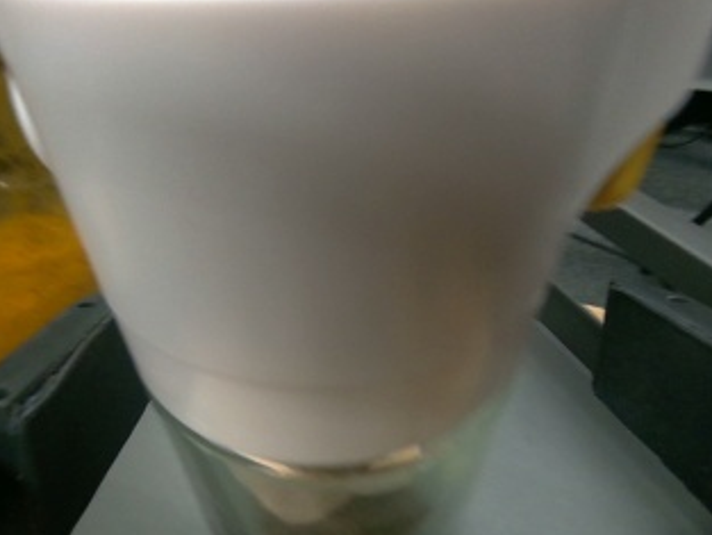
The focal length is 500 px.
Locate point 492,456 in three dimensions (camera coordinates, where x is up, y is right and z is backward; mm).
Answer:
(-62, 45, -165)

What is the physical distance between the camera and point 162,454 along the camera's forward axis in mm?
152

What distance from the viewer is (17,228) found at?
0.123m

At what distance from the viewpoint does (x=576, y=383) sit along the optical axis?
18.9 centimetres

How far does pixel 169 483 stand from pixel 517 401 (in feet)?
0.399

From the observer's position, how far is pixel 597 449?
0.169 metres

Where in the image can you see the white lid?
[324,199]

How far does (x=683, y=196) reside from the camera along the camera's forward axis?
168.5 cm

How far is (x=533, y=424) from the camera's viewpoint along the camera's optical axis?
17.4 centimetres

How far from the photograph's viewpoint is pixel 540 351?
0.656ft

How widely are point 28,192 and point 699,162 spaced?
2230 millimetres

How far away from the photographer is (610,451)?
0.169 meters

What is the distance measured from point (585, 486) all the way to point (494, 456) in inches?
1.10

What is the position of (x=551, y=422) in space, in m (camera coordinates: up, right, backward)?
(-0.054, 0.068, -0.176)
